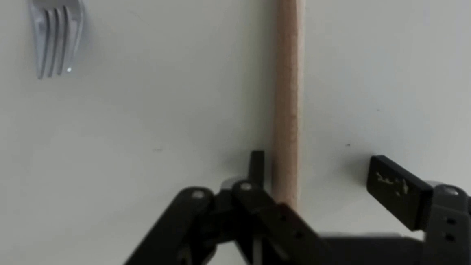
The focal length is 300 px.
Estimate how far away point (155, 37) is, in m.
0.156
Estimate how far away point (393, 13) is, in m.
0.146
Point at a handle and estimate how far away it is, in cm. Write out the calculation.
Location: (286, 89)
Edges: (275, 98), (301, 99)
Apparent size = √((301 − 275)² + (99 − 98)²) = 26 px
True size ≈ 1.4 cm
Distance from the camera = focal length × true size / apparent size = 300 × 1.4 / 26 = 16.2 cm
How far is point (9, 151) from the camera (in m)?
0.174
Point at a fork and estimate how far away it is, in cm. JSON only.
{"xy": [56, 32], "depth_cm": 15.6}
